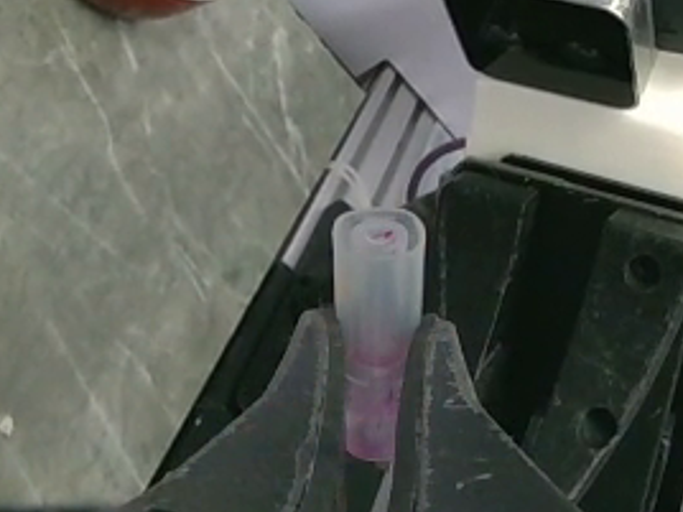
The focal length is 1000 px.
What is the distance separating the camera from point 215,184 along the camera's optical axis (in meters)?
0.615

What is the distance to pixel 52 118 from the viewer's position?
542 mm

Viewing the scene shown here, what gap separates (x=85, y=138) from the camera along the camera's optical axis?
55.2 centimetres

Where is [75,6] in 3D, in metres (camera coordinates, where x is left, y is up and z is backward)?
(0.153, 0.145, -0.589)

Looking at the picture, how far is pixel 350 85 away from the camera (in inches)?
30.77

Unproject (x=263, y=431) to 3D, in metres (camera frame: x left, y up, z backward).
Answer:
(0.008, -0.017, -0.101)

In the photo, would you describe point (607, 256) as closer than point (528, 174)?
Yes

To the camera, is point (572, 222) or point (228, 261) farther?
point (228, 261)

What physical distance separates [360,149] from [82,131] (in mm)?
249

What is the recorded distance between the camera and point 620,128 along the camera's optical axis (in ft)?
0.719

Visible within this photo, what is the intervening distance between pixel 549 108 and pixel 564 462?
0.265 ft

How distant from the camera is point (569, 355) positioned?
0.204 metres

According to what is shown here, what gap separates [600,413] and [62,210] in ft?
1.237

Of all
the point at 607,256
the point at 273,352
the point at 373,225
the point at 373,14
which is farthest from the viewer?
the point at 373,14

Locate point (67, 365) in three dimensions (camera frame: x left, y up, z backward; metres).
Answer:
(0.128, -0.051, -0.484)

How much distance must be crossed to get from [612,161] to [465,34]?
0.145 feet

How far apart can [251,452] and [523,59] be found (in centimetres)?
14.7

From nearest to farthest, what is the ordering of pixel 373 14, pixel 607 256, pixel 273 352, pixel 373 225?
pixel 373 225
pixel 607 256
pixel 273 352
pixel 373 14

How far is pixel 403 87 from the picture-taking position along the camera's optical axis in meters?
0.836

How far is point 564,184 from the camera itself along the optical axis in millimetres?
221

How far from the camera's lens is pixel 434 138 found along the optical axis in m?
0.839

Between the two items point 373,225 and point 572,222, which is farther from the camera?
point 572,222

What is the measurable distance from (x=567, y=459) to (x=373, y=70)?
0.661 meters
